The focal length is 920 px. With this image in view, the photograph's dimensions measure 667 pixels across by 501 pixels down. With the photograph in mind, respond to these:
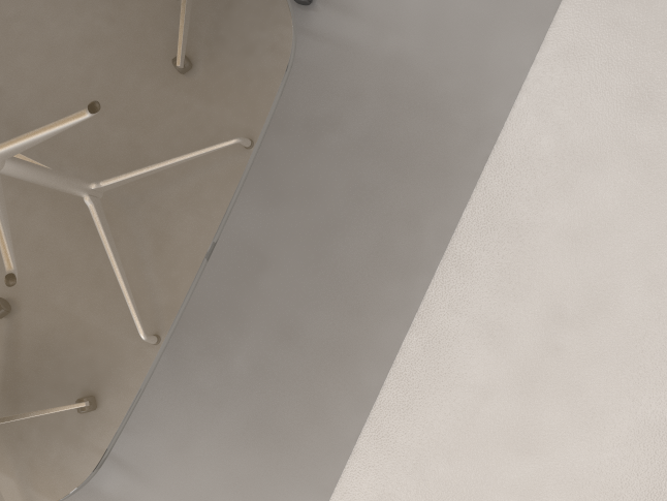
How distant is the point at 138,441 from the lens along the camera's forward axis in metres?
2.78

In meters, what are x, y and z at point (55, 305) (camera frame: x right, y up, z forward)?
(-0.61, -0.12, 2.08)

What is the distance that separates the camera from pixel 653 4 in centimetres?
255

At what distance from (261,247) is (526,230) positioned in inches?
30.7

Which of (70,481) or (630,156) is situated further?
(630,156)

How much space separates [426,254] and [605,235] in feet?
1.67

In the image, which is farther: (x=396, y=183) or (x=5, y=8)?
(x=396, y=183)

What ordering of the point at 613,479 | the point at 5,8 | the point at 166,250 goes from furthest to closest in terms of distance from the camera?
the point at 613,479 → the point at 5,8 → the point at 166,250

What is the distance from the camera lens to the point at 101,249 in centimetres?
207

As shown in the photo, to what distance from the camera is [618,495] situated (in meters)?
2.46

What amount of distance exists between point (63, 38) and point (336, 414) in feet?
4.11

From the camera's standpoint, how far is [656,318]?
248cm

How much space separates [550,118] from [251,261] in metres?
0.97

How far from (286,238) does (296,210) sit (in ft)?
0.29

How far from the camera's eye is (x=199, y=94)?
2.05 meters

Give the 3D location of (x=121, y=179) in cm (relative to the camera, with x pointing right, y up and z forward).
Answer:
(-47, 16, 208)

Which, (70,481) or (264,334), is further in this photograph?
(264,334)

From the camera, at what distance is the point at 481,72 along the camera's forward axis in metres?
2.64

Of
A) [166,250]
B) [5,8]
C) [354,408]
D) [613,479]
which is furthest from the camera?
[354,408]

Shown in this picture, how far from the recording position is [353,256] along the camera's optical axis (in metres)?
2.68

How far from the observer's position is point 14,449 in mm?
2074

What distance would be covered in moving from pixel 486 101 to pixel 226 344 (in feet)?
3.43

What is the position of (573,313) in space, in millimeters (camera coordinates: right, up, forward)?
(673, -177, 2531)
